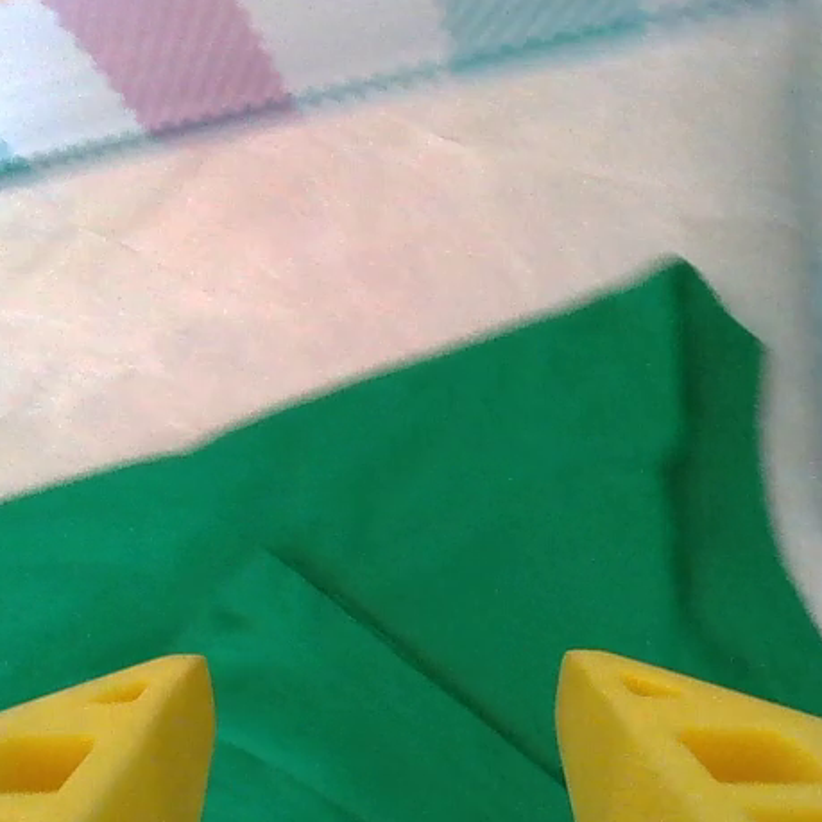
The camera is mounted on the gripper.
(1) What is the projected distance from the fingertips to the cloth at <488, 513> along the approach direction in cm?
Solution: 13.9 centimeters
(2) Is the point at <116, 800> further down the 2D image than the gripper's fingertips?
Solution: yes
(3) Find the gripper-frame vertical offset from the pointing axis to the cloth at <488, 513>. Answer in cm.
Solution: down: 6.4 centimeters
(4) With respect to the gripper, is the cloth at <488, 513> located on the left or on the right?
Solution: right
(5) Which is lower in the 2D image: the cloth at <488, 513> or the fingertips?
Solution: the fingertips
